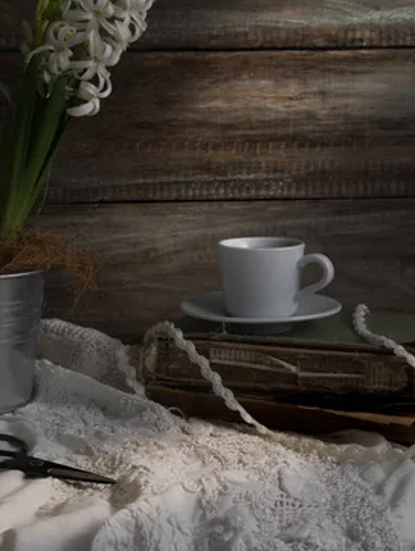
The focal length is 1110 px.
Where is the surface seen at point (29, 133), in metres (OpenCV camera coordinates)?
(-0.17, -0.14, 1.06)

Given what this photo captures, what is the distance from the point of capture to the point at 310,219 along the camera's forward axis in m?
1.49

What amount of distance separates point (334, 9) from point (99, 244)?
44 cm

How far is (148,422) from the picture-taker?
3.48 ft

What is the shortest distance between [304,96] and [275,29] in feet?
0.31

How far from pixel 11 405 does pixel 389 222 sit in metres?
0.62

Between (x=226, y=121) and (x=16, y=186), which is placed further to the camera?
(x=226, y=121)

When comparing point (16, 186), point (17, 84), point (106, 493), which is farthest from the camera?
point (17, 84)

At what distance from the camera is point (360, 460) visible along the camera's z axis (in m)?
0.99

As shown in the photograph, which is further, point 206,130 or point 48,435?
point 206,130

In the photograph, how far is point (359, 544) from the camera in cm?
82

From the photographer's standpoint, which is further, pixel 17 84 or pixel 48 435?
pixel 17 84

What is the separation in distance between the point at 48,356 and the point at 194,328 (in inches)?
8.0

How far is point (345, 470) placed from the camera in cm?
96

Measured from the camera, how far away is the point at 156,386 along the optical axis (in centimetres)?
111

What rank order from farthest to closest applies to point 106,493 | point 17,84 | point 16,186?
point 17,84 > point 16,186 > point 106,493

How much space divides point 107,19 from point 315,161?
1.68 ft

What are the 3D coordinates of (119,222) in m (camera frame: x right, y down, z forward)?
(-0.12, -0.07, 1.48)

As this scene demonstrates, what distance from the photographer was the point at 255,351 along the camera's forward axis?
3.56ft

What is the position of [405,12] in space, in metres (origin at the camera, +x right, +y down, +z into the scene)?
(0.26, -0.34, 1.45)

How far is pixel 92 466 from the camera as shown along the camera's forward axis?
3.17 ft

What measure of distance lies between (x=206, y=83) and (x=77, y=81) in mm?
415

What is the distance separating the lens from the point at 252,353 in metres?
1.09
